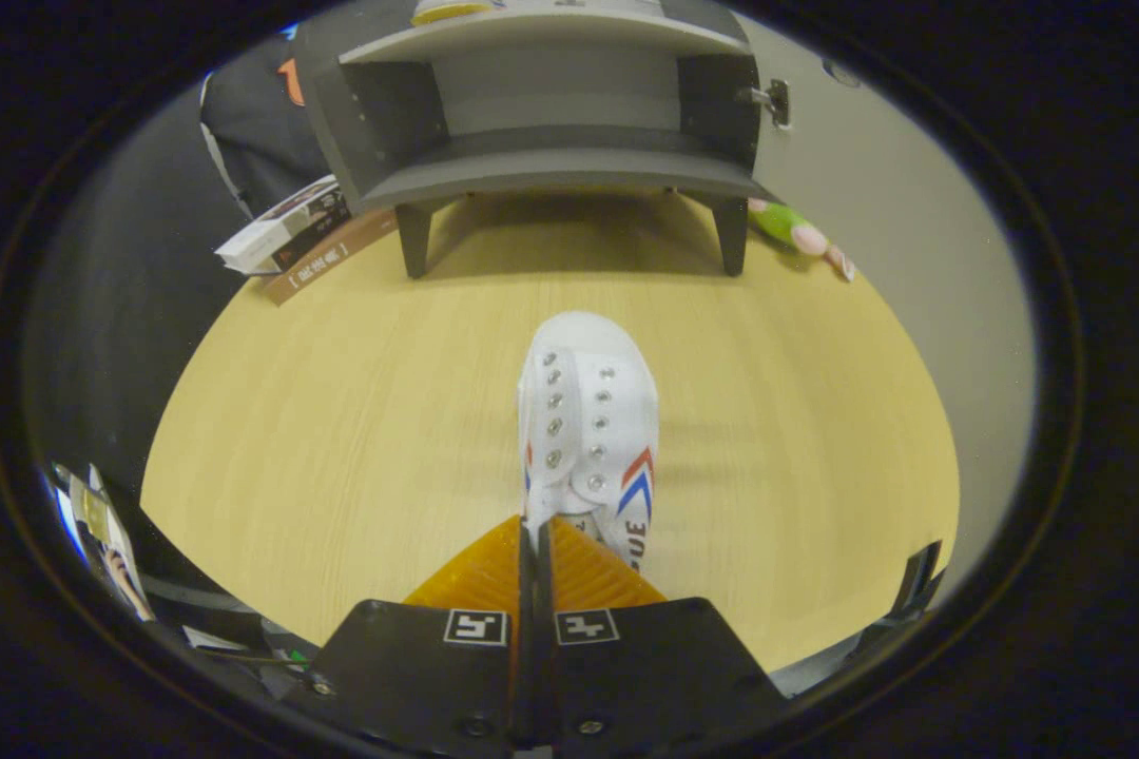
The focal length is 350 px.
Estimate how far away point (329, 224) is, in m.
0.39
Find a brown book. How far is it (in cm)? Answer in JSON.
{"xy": [369, 228], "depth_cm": 41.6}
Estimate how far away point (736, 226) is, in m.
0.26
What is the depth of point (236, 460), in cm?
24.4
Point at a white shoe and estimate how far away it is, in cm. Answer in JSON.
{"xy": [584, 388], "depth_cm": 14.9}
